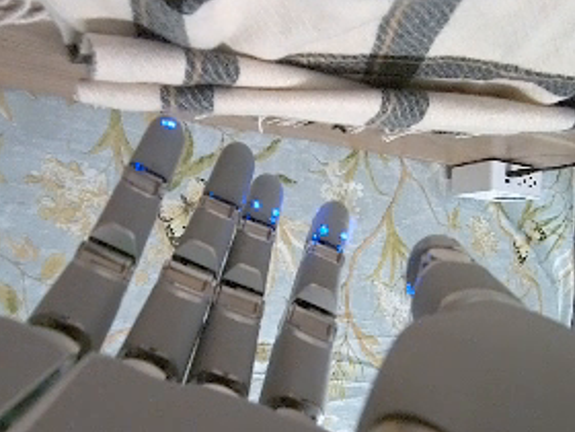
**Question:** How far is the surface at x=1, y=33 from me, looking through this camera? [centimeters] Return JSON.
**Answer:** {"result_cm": 33.1}

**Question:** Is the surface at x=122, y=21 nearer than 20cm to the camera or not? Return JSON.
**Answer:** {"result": false}

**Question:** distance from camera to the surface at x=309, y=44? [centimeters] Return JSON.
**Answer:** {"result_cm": 33.1}

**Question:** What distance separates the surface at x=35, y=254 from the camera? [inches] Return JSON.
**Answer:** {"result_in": 16.8}

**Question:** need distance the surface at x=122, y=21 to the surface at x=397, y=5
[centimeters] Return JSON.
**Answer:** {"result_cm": 17.1}

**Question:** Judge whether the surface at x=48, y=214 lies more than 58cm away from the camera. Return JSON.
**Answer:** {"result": false}

